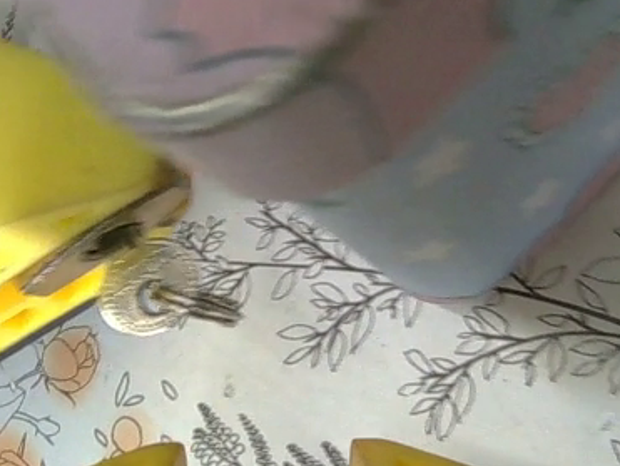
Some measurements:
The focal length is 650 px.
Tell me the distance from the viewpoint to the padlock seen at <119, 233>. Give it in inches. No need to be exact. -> 4
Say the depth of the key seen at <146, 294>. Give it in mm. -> 105
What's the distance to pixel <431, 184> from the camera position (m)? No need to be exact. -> 0.06
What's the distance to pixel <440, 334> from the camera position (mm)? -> 115
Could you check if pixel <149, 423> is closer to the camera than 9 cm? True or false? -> false
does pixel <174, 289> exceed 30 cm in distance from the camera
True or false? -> false
